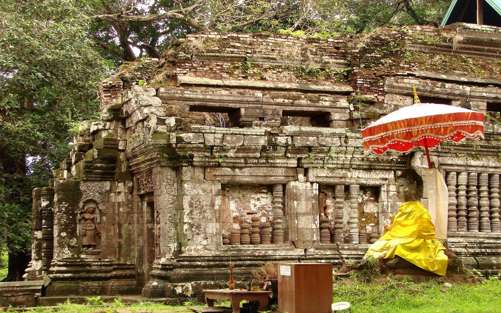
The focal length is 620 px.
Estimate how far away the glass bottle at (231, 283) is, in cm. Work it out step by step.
Edges: (231, 274), (231, 289)
Physical size ≈ 22.1 cm
Size in pixels = 289 - 274 = 15 px
Depth = focal length · physical size / size in pixels = 620 · 22.1 / 15 = 913.5 cm
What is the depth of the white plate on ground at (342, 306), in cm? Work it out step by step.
Edges: (331, 306), (350, 305)
Physical size ≈ 26.5 cm
Size in pixels = √((350 - 331)² + (306 - 305)²) = 19 px
Depth = focal length · physical size / size in pixels = 620 · 26.5 / 19 = 864.7 cm
